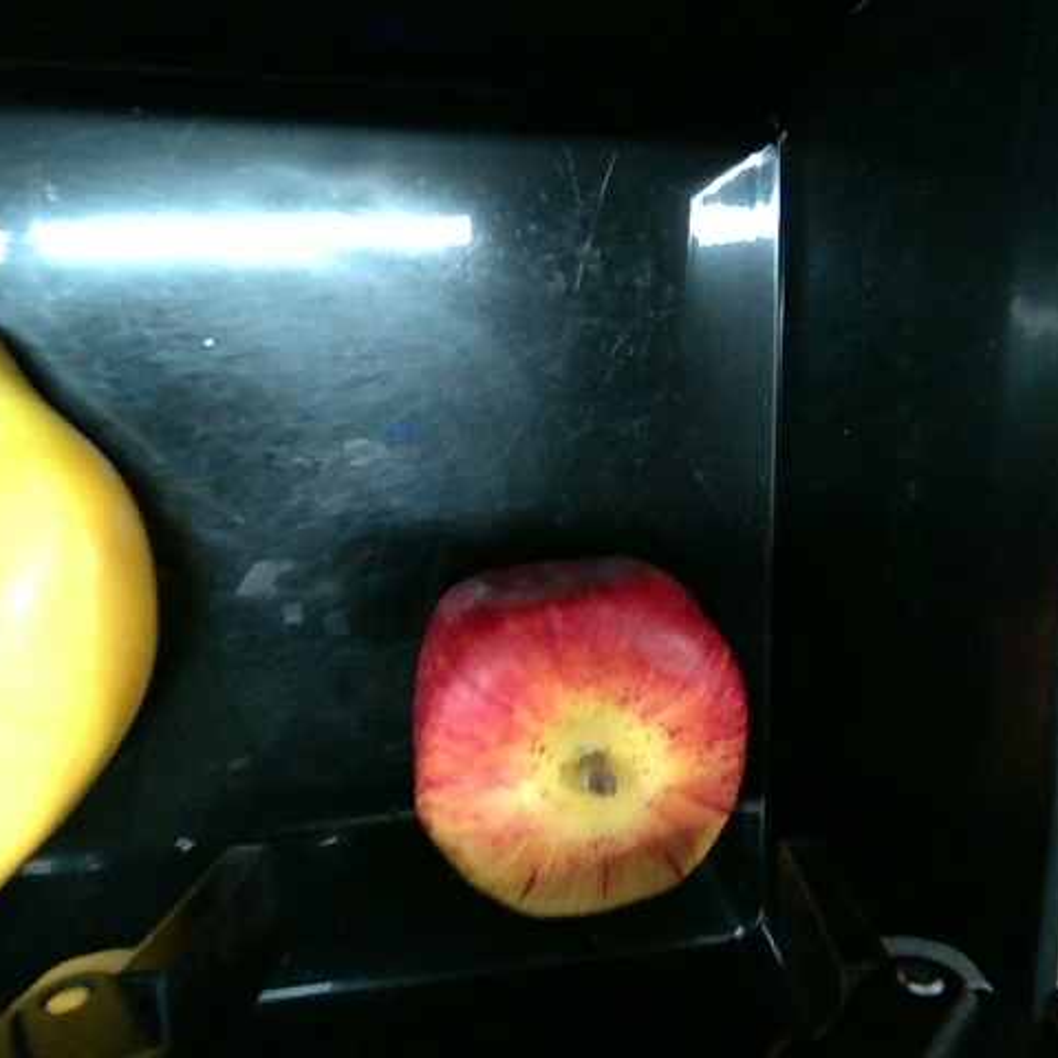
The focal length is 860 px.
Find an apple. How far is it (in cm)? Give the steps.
Location: (583, 735)
Edges: (415, 739), (746, 739)
Size in pixels = 746 - 415 = 331 px
True size ~ 6.2 cm
Distance = focal length * true size / size in pixels = 860 * 6.2 / 331 = 16.1 cm
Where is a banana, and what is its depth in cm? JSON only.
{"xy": [7, 662], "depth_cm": 15.9}
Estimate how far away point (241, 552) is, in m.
0.197
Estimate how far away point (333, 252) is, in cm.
18.9
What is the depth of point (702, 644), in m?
0.162
